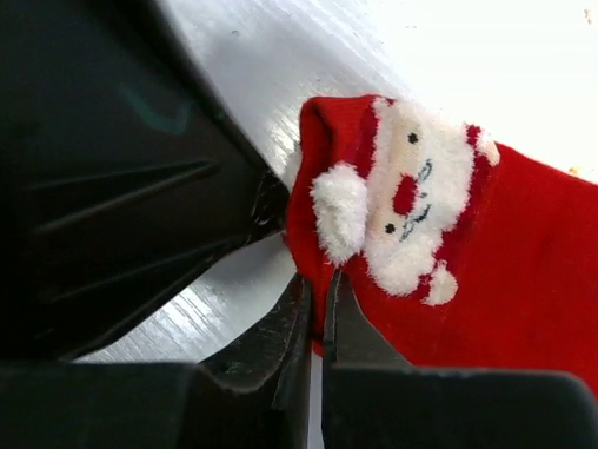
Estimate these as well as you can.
### Distance between the point at <494, 276> and the point at <457, 348> please
A. 1.3cm B. 2.6cm
B. 2.6cm

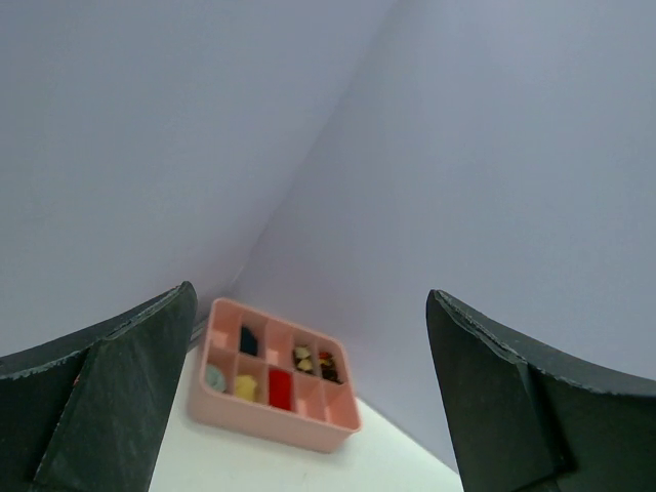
### Distance between the point at <452, 315> and the point at <401, 58> please
A. 13.7cm B. 23.7cm C. 40.9cm D. 70.8cm
D. 70.8cm

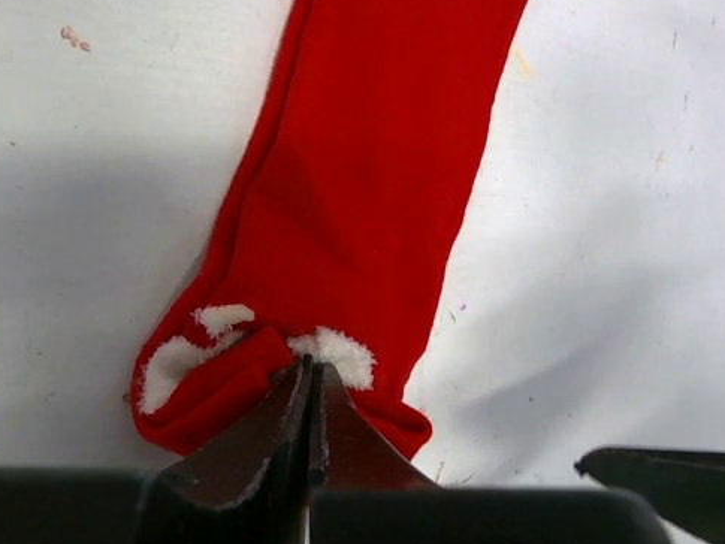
### Distance between the point at <513, 79> and the point at <547, 15> please
A. 6.0cm B. 2.1cm C. 3.5cm
C. 3.5cm

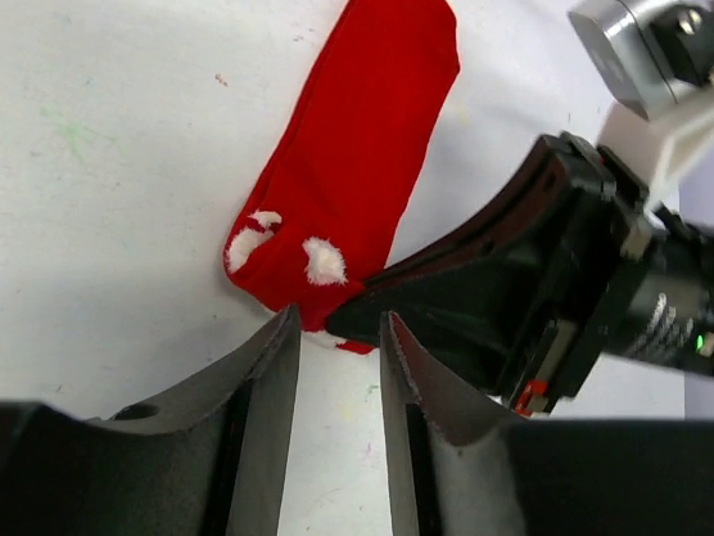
### Distance between the point at <296, 360> and the point at <317, 178> please
A. 12.5cm B. 3.4cm C. 6.5cm D. 1.8cm
A. 12.5cm

